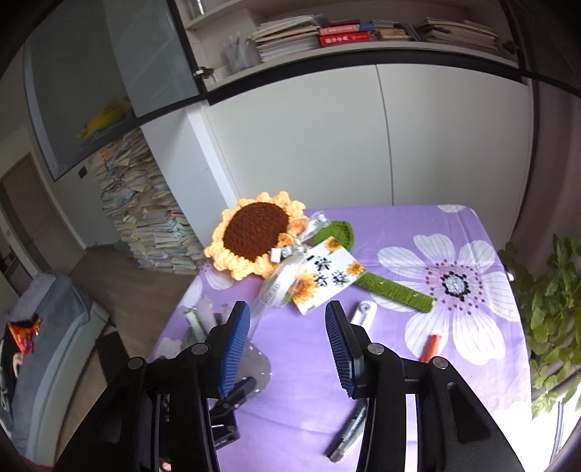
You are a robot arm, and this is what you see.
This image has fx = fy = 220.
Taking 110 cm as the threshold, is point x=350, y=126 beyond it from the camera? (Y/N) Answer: N
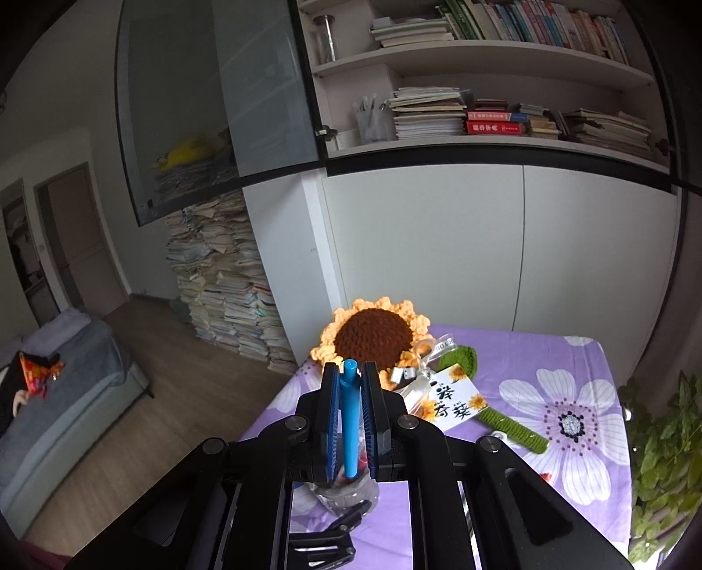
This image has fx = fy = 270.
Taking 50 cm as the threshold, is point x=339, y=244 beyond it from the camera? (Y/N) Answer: Y
